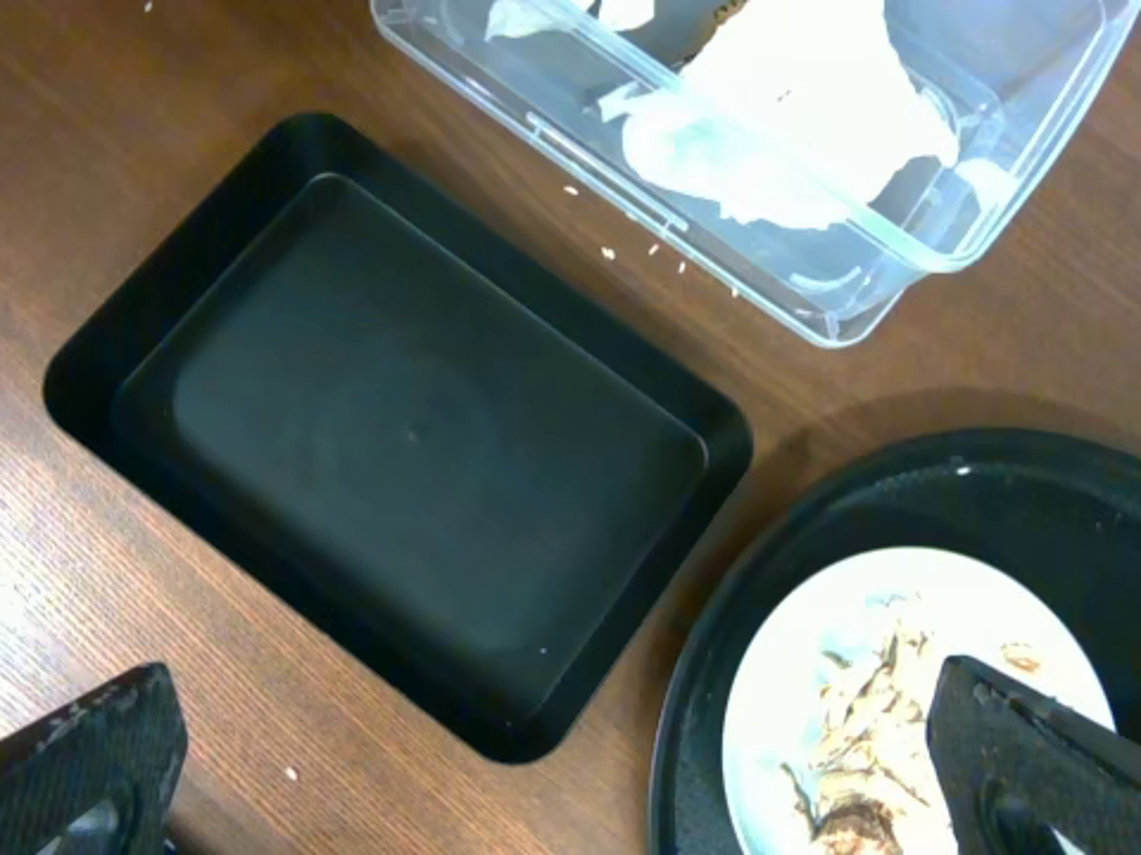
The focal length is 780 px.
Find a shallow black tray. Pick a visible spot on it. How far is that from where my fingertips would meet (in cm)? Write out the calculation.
Where the fingertips would meet: pixel (555, 701), depth ≈ 9.5 cm
Shallow black tray: pixel (452, 461), depth ≈ 37.4 cm
Forward = object depth - fingertip depth = 37.4 - 9.5 = 27.9 cm
Right of the fingertips ≈ -5.2 cm
Down from the fingertips ≈ -1.8 cm
Total distance = √(forward² + right² + down²) = √(27.9² + (-5.2)² + (-1.8)²) = 28.4 cm
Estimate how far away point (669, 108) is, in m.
0.35
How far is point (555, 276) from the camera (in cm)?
37.4
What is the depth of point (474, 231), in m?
0.38
